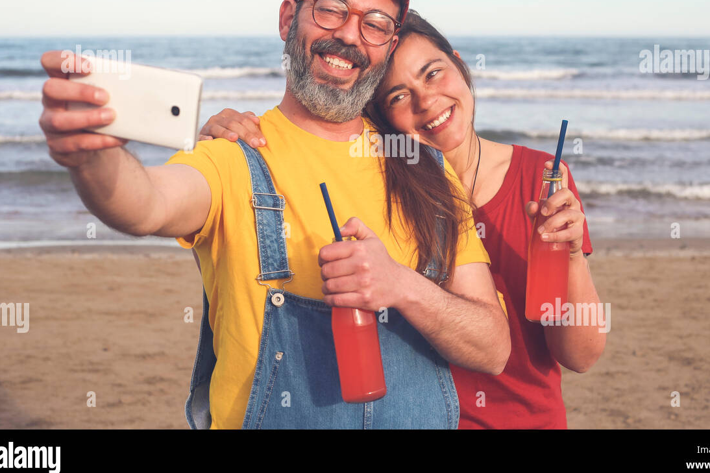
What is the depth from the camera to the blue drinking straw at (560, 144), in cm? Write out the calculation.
Edge pixels: (565, 119), (554, 175)
True size parallel to the image plane ≈ 19.0 cm
Size in pixels = √((565 − 554)² + (175 − 119)²) = 57 px
Focal length ≈ 720 px
Depth = focal length × true size ÷ size in pixels = 720 × 19.0 ÷ 57 = 240.0 cm
